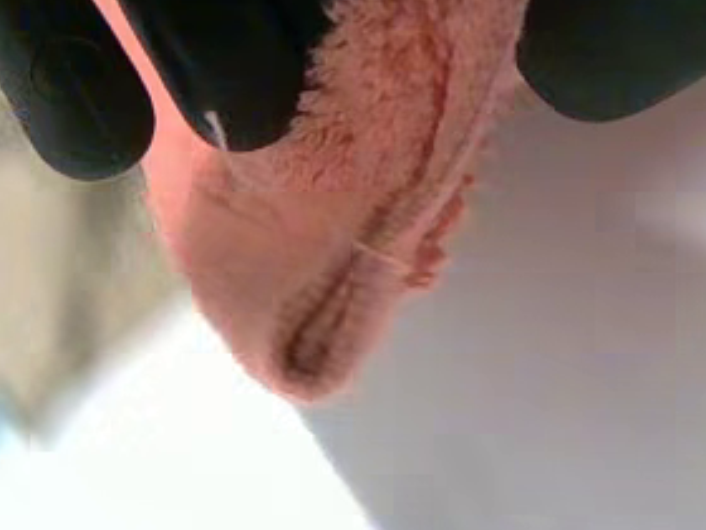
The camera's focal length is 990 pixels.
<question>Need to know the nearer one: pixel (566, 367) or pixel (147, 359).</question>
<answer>pixel (566, 367)</answer>
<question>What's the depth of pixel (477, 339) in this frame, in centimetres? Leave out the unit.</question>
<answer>21.5</answer>
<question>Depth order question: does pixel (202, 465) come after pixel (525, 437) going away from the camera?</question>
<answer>Yes</answer>
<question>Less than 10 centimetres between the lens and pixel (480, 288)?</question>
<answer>No</answer>
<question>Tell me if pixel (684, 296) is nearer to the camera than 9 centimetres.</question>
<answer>No</answer>
